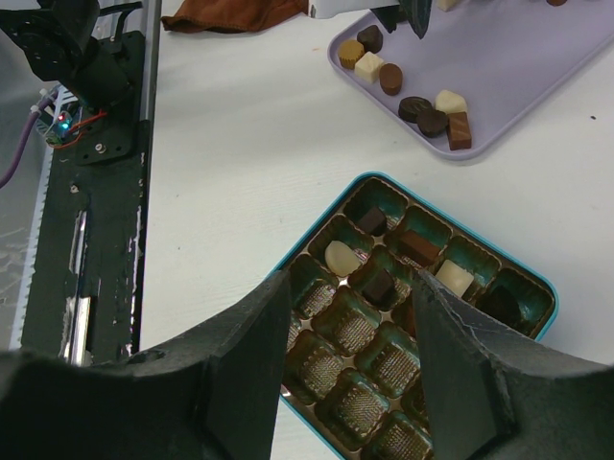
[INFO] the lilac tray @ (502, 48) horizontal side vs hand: Right.
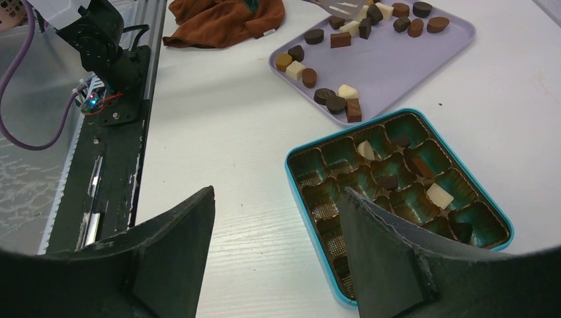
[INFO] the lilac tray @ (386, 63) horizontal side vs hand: Right.
